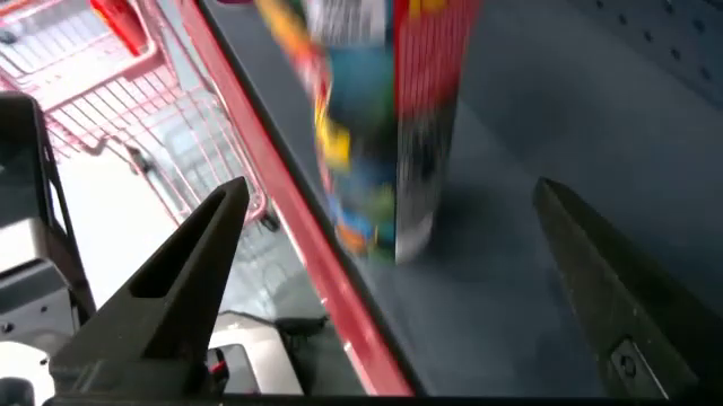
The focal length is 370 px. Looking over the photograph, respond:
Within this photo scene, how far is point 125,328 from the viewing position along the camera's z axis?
69 millimetres

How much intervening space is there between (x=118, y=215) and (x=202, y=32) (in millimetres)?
1316

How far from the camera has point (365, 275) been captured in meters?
0.24

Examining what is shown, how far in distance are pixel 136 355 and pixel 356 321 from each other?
0.18m

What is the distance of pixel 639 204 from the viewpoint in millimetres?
249

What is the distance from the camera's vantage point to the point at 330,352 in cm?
106.5

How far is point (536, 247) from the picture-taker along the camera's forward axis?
238mm

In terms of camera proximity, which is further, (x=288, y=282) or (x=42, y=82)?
(x=288, y=282)

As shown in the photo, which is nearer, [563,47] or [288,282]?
[563,47]

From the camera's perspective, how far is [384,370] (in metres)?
0.22

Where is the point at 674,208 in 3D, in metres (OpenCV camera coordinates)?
(0.206, 0.004, 0.247)

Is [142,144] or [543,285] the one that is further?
[142,144]

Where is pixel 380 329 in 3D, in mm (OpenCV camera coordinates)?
(10, 76, 222)

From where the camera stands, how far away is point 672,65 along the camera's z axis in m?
0.30

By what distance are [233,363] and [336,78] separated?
1.06 m

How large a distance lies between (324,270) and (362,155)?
0.13 meters

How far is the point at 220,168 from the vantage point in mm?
1405

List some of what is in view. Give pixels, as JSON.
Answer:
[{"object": "pink cart", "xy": [101, 89]}]
